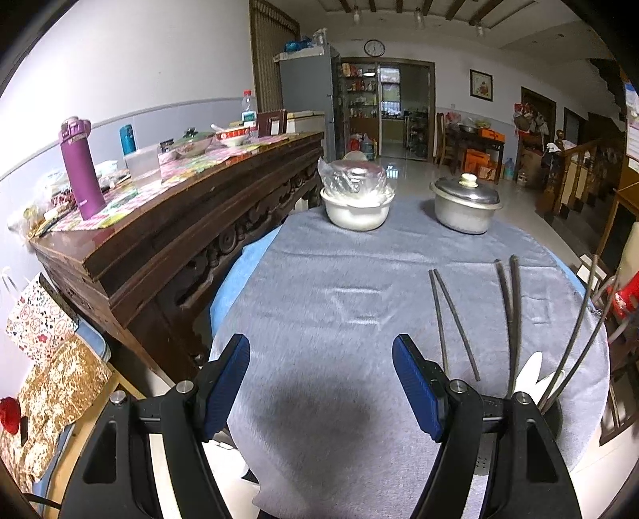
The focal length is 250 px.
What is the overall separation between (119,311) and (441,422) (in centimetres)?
34.6

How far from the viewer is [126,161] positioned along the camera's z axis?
31.2 centimetres

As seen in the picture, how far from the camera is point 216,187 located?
0.40m

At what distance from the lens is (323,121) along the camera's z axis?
7.501 feet

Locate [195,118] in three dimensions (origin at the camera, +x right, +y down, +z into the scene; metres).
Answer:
(-0.894, -1.127, 1.344)

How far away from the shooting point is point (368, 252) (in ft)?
1.69

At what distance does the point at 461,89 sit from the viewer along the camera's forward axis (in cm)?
293.3

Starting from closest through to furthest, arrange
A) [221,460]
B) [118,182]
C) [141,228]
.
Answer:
[141,228] < [221,460] < [118,182]

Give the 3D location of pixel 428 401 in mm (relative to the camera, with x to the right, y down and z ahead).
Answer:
(38, 44, 70)

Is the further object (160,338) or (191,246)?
(191,246)

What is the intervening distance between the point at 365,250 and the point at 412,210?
28.5 cm

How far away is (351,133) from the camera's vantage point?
402.2 cm

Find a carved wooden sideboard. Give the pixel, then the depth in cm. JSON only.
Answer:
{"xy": [180, 240], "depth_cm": 34.3}

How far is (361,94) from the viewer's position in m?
3.68

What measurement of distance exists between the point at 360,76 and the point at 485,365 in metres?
5.04

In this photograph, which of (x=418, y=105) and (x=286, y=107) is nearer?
(x=286, y=107)

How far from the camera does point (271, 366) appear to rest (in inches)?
12.11

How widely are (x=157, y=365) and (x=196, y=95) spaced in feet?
6.10
